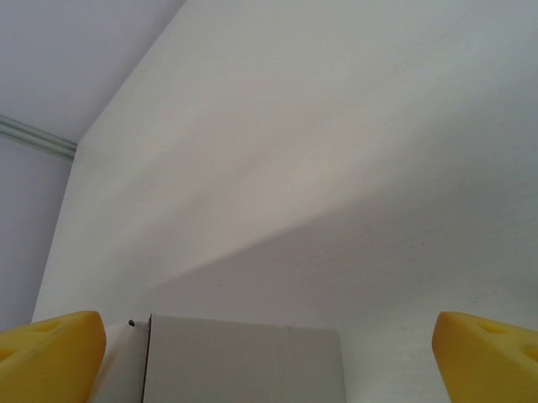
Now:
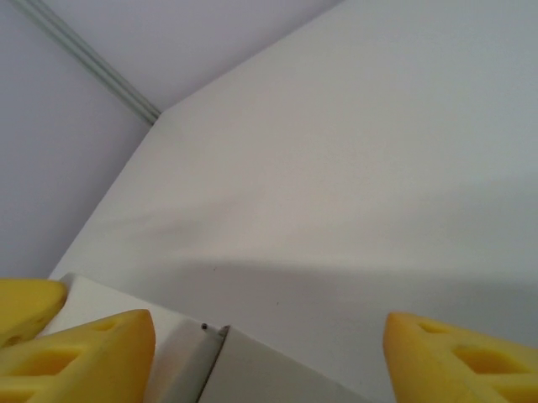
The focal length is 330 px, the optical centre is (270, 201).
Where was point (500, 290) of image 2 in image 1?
[373, 210]
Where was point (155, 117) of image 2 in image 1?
[74, 150]
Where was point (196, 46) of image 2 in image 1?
[82, 67]
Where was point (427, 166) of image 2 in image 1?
[303, 122]
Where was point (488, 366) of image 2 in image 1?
on the gripper
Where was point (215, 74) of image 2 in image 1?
[114, 88]
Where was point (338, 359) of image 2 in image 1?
[276, 315]
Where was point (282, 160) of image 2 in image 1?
[192, 156]
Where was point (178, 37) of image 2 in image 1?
[60, 64]
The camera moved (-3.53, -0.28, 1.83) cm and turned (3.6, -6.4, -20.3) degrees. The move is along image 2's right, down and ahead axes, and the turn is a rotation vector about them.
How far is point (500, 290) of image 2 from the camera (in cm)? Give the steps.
In image 1: (373, 210)
Lens distortion: small
Corrected for the turn = (373, 210) rotated by (-3.6, 6.4, 20.3) degrees = (401, 275)
Disparity in x = 401 - 500 = -99 px
Pixels from centre = 401 - 270 = 131 px
Depth = (focal length * move right - pixels from centre * move ahead) / disparity = (330 * (-3.53) - 131 * 1.83) / (-99) = (-1164.9 - 239.73) / (-99) = -1404.63 / (-99) = 14.2 cm
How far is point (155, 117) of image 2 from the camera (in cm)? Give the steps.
In image 1: (74, 150)
Lens distortion: small
Corrected for the turn = (74, 150) rotated by (-3.6, 6.4, 20.3) degrees = (146, 119)
Disparity in x = 146 - 155 = -9 px, too small to triangulate
Estimated depth: about 86.1 cm
